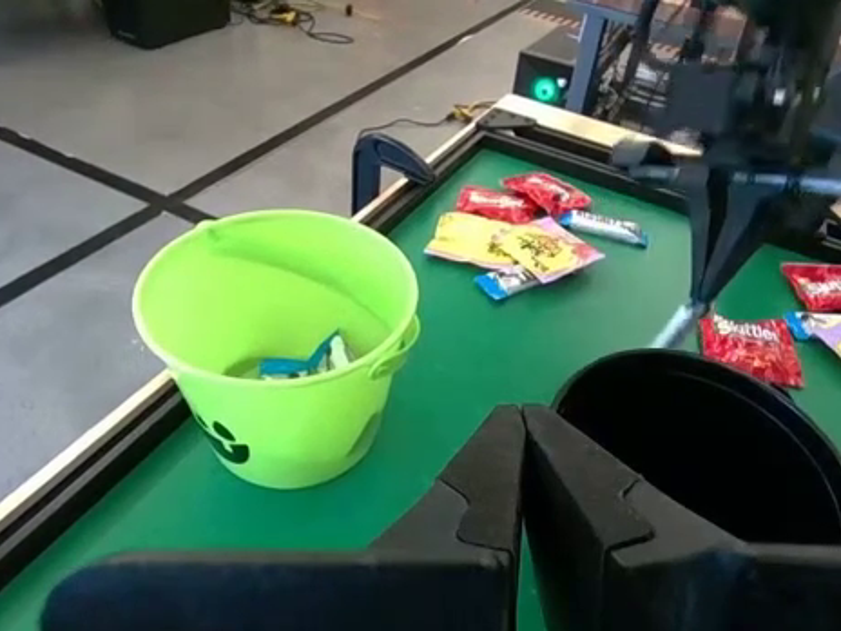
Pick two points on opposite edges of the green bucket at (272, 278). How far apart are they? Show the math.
Physical size ~ 13.9 cm
Opposite edges: (187, 401), (407, 261)
Size in pixels = sqrt((407 - 187)**2 + (401 - 261)**2) = 261 px
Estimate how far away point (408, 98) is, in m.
2.91
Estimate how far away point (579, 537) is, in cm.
6.8
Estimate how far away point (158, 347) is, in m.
0.27
